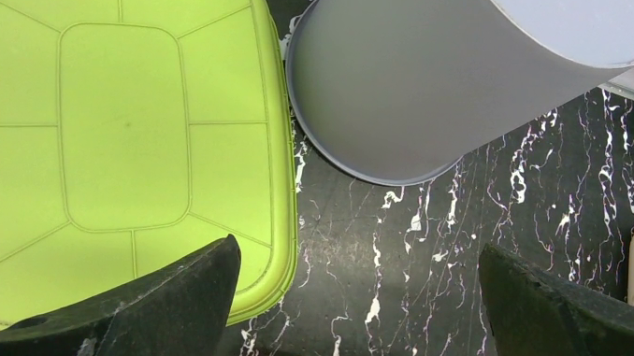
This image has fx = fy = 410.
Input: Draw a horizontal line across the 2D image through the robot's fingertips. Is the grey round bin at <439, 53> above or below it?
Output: above
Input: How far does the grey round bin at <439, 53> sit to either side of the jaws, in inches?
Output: right: 1.9 inches
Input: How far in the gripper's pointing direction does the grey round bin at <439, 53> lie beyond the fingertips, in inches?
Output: roughly 5.6 inches
